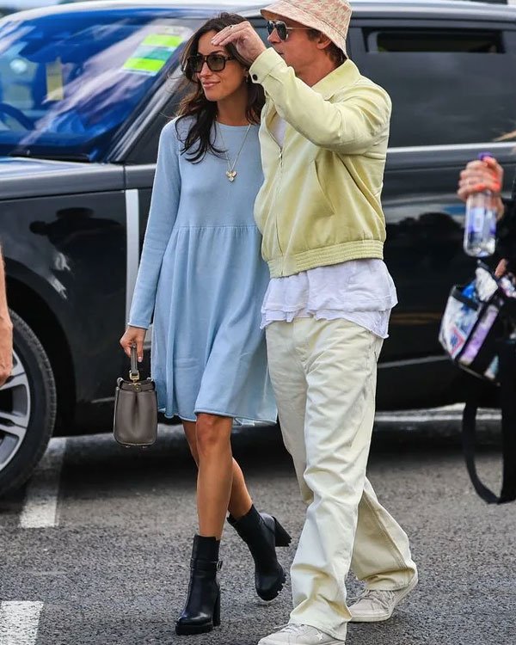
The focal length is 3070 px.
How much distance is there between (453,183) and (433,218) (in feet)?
0.74

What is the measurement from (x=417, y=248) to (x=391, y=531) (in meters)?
3.82

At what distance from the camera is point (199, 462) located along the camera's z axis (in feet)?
29.5

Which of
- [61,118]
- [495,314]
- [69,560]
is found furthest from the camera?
[61,118]

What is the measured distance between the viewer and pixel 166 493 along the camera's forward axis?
12484mm

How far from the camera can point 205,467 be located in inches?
347

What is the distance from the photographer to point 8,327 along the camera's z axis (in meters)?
7.45

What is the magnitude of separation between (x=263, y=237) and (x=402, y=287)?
417 centimetres

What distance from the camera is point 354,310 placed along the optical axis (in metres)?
8.23

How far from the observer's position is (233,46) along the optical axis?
28.2 feet

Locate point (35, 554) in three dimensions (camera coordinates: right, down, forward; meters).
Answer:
(-0.76, 0.79, 10.52)

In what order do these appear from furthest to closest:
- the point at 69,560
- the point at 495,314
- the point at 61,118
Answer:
the point at 61,118
the point at 69,560
the point at 495,314

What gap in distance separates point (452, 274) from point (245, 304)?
4039 millimetres

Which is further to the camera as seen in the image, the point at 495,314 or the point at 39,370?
the point at 39,370

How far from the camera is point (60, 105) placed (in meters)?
12.6

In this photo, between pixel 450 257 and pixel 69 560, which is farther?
pixel 450 257

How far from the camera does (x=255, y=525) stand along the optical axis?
30.8ft

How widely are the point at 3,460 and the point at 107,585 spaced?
1886 millimetres

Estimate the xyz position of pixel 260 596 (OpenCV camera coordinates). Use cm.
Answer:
(1, 84, 944)

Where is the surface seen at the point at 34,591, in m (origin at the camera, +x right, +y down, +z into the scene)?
(-0.70, 0.84, 9.62)

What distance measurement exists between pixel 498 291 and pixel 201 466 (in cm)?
122

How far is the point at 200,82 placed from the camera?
887 centimetres

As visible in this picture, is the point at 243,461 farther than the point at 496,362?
Yes
